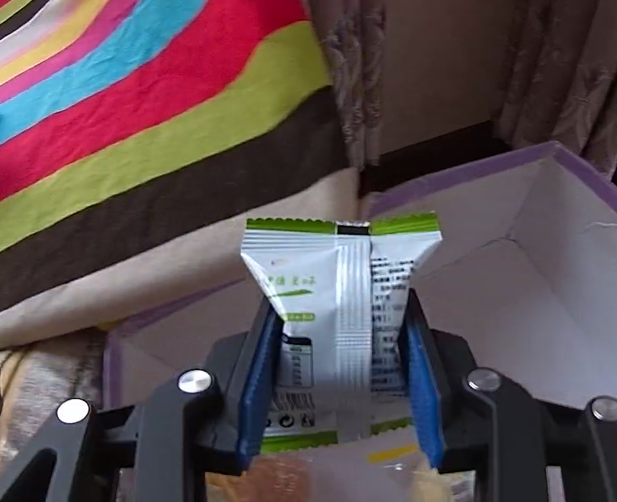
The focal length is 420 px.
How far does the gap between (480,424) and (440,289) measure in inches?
9.90

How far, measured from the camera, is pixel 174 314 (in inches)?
8.60

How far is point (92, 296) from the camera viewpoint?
0.187 m

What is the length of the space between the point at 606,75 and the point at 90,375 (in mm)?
708

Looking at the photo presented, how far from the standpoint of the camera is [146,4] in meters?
0.267

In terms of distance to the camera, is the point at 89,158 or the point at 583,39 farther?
the point at 583,39

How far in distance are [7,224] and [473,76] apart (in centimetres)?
84.2

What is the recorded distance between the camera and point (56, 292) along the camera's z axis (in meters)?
0.188

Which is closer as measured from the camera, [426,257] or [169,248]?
[426,257]

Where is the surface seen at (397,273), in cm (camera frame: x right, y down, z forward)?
(2.3, 0.6, 10.6)

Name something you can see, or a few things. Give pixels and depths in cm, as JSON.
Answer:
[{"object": "striped cloth", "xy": [141, 26], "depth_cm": 27.1}]

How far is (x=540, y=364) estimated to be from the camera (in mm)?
272

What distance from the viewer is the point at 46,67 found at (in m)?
0.303

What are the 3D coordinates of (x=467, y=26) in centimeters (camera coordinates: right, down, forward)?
(29.2, -41.0, 64.5)

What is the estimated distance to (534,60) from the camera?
0.678 m

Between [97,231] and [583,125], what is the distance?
0.700m

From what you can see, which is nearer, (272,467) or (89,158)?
(272,467)

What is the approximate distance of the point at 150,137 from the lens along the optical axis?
9.20 inches
